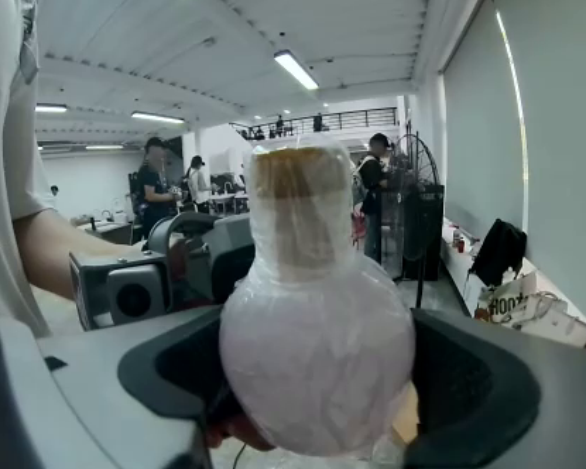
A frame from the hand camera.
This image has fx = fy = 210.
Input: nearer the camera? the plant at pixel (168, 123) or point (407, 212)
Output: not in frame
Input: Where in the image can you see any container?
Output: (314, 341)
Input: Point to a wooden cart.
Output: not in the image
